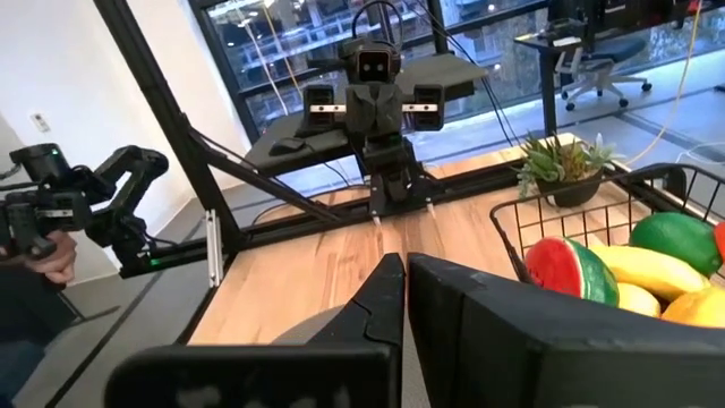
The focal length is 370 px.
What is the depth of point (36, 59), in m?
2.497
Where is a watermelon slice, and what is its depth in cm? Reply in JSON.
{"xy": [568, 270], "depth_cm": 31.5}
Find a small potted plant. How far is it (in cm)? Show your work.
Position in the image: (562, 166)
Edges: (567, 144), (567, 206)
Size in pixels = 206 − 144 = 62 px
Actual size ≈ 9.7 cm
Distance = focal length × actual size ÷ size in pixels = 370 × 9.7 ÷ 62 = 57.9 cm
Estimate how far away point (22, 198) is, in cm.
58.6
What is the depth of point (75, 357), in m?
2.057
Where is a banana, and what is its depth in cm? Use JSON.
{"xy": [646, 268], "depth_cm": 33.1}
